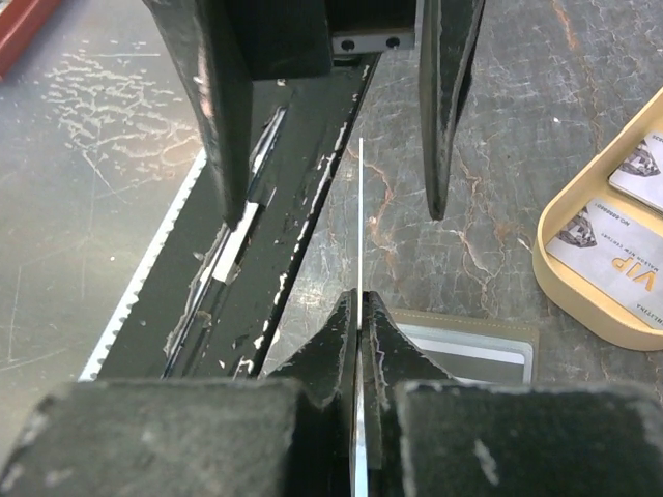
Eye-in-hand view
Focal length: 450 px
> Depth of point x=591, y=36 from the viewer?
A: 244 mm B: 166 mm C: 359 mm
C
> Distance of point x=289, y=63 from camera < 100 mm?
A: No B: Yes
A
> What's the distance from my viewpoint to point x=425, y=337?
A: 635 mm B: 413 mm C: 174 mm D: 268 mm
D
